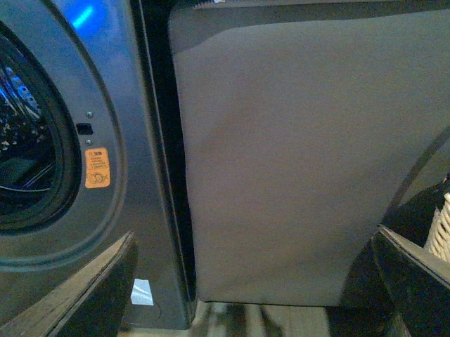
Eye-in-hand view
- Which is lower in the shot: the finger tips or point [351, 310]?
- Point [351, 310]
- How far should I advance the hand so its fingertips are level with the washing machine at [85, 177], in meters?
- 0.256m
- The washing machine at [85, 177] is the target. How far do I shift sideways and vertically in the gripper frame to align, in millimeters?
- Left 204mm, down 131mm
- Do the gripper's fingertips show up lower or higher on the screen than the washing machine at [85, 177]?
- Lower
